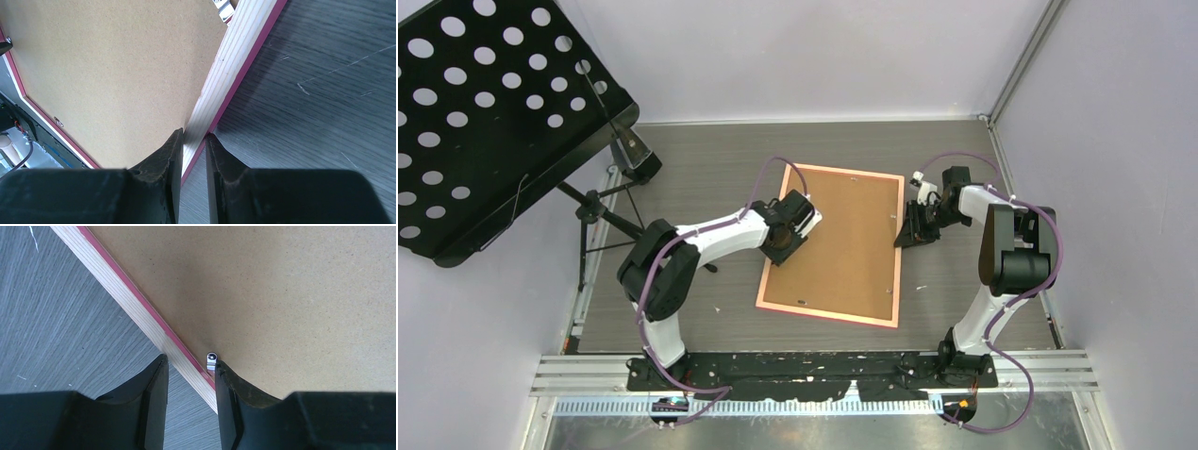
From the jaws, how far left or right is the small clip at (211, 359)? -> right: 0.5 inches
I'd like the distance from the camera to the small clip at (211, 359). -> around 5.9 inches
